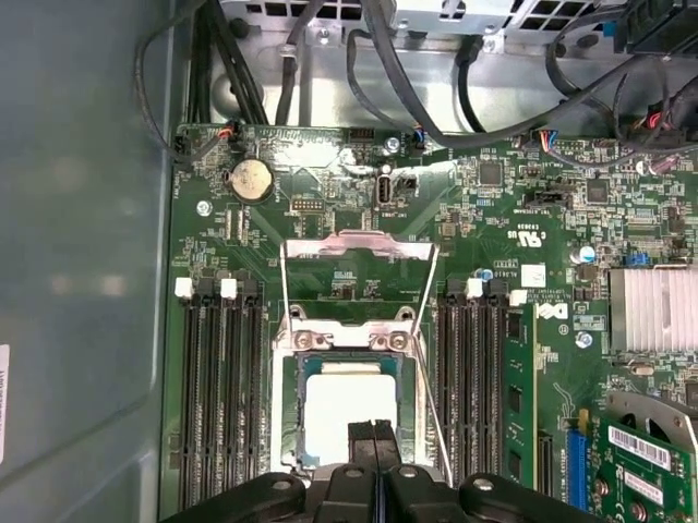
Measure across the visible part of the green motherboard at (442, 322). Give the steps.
Physical size ≈ 22.7 cm
Edge pixels: (167, 321), (618, 324)
Size in pixels = √((618 - 167)² + (324 - 321)²) = 451 px
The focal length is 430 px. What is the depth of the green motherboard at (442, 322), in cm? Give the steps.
Depth = focal length × physical size / size in pixels = 430 × 22.7 / 451 = 21.6 cm
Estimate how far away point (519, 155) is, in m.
0.228
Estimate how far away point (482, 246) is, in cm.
22.3
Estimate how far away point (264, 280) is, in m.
0.216
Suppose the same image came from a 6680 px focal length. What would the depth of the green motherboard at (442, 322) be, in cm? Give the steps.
Depth = focal length × physical size / size in pixels = 6680 × 22.7 / 451 = 336.2 cm
